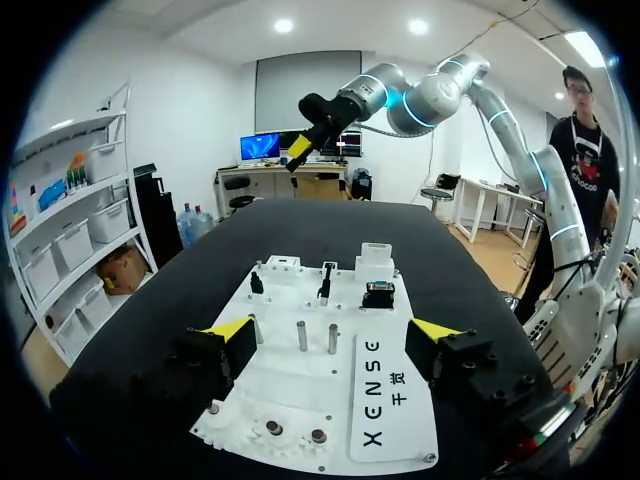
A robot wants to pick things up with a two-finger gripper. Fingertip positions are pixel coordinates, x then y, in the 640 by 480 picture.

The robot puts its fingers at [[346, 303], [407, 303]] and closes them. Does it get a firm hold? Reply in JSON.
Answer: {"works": true}

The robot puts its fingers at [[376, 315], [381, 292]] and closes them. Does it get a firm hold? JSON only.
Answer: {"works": true}

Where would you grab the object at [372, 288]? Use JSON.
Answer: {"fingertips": [[345, 305], [406, 299]]}

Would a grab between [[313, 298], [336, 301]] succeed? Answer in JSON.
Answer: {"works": true}

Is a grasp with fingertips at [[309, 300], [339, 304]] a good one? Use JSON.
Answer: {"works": true}

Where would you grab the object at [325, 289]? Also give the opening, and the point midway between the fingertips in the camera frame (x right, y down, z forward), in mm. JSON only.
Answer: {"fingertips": [[316, 294], [338, 295]], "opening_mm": 29, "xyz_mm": [-3, 68, 276]}

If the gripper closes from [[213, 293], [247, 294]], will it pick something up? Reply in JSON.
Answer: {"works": false, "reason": "misses"}

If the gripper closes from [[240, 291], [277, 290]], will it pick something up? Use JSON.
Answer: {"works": true}

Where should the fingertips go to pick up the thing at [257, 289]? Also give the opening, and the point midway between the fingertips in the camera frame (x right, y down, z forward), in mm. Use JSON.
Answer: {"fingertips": [[248, 291], [269, 294]], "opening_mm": 33, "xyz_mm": [-98, 67, 273]}

